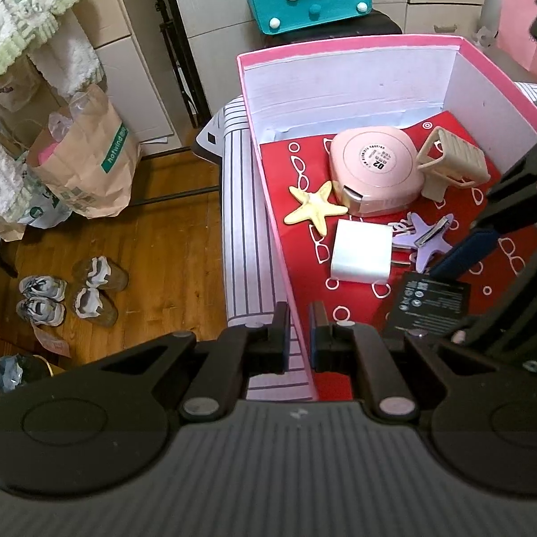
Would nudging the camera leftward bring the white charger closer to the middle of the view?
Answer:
No.
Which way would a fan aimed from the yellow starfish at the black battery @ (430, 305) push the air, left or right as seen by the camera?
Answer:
Right.
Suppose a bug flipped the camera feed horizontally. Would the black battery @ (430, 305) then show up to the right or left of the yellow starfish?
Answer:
Left.
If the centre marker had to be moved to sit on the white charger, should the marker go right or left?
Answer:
Right.
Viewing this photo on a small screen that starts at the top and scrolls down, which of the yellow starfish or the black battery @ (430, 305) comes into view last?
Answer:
The black battery.
